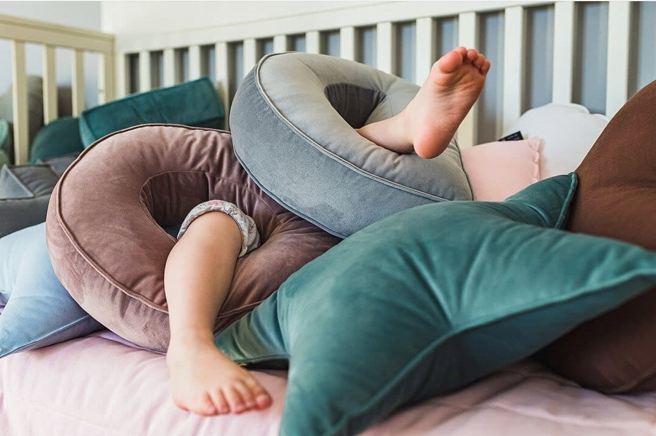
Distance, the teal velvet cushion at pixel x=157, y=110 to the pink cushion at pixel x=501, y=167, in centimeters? Around 86.5 centimeters.
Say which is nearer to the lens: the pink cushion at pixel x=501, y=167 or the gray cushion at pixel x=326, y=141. The gray cushion.
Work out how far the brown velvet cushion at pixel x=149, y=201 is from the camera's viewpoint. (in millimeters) Around 1457 millimeters.
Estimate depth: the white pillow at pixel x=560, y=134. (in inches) Around 65.8 inches.
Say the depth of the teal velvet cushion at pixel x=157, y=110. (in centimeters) Around 215.0 centimeters.
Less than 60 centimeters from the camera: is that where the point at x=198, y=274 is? No.
